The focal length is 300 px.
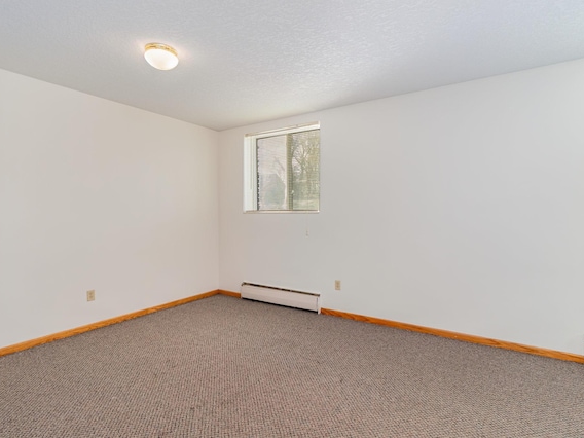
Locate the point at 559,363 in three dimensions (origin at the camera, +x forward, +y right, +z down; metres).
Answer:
(2.35, 2.08, 1.12)

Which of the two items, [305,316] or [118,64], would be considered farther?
[305,316]

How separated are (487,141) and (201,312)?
349cm

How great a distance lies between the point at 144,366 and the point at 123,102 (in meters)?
2.67

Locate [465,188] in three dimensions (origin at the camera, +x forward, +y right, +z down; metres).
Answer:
(2.79, 1.60, -0.28)

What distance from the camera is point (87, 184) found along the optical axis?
3072mm

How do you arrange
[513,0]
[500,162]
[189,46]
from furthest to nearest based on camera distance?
[500,162] → [189,46] → [513,0]

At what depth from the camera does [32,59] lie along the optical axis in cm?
236

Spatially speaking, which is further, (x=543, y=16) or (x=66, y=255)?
(x=66, y=255)

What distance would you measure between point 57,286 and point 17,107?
5.28 ft

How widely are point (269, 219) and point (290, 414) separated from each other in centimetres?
257

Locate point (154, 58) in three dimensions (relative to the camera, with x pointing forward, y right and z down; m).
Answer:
(2.18, -0.98, -1.15)

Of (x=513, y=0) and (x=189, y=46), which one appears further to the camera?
(x=189, y=46)

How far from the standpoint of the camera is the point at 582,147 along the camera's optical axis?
236 centimetres

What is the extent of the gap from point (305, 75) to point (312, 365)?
2383mm

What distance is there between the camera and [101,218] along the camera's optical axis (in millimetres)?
3187

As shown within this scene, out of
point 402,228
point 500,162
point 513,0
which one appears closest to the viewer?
point 513,0

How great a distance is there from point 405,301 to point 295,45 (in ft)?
8.36

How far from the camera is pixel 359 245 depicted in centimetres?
336

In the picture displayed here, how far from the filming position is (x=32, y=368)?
227 cm

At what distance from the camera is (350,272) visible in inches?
135

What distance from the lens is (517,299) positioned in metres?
2.59

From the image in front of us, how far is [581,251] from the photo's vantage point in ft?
7.78
